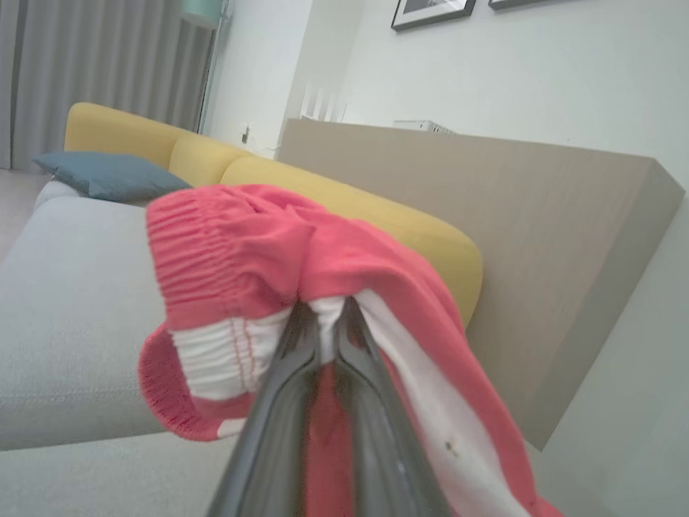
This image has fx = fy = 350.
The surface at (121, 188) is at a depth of 136 cm.
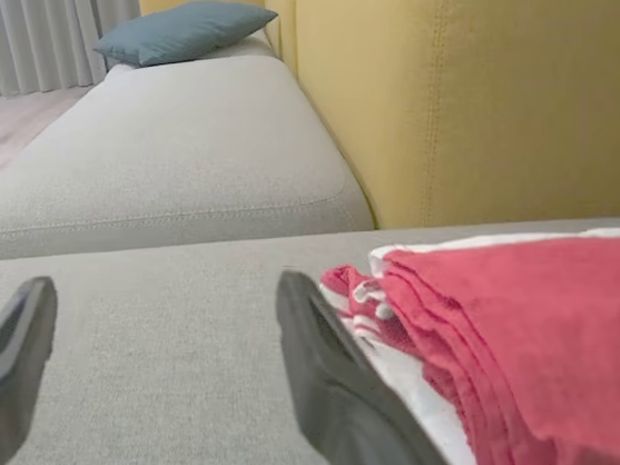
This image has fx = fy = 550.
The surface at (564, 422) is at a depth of 19 cm.
